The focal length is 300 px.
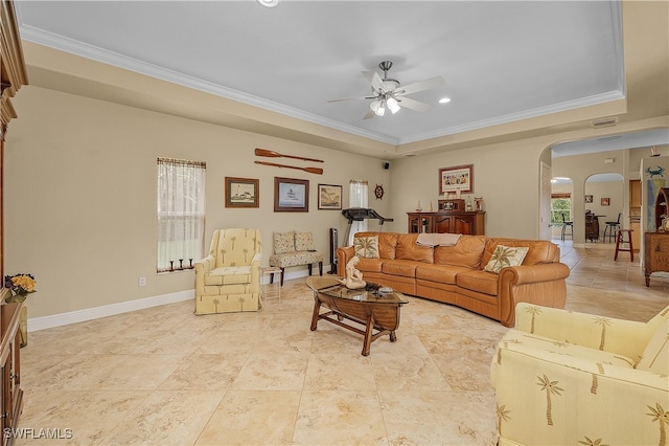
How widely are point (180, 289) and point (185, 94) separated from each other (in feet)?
8.71

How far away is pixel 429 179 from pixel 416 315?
4.11 meters

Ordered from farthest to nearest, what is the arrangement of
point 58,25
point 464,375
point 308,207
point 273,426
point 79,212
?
point 308,207
point 79,212
point 58,25
point 464,375
point 273,426

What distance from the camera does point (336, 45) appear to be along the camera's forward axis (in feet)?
9.66

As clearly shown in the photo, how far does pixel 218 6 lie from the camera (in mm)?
2441

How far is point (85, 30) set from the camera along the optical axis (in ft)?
9.04

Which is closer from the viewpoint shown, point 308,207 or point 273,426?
point 273,426

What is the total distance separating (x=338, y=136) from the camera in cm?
559

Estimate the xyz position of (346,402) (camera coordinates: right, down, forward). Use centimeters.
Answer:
(8, 117, 193)

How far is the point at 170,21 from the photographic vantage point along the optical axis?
2.63m

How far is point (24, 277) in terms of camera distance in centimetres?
275

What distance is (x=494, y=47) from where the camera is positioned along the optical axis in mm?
2996

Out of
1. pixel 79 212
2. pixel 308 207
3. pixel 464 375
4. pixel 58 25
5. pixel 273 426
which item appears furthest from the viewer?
pixel 308 207

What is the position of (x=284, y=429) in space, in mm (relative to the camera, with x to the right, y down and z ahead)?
(-284, 1182, 1690)

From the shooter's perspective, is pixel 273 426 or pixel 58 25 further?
pixel 58 25

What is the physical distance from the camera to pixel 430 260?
4543 mm

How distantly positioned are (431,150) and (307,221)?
3.10m

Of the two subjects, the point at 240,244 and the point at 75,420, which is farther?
the point at 240,244

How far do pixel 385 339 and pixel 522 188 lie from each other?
171 inches

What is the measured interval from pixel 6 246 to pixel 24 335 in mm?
978

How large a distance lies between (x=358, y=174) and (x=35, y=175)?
5283 mm

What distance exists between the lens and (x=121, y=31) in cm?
277

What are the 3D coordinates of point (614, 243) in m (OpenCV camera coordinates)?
(9.96, 0.73, 10.52)
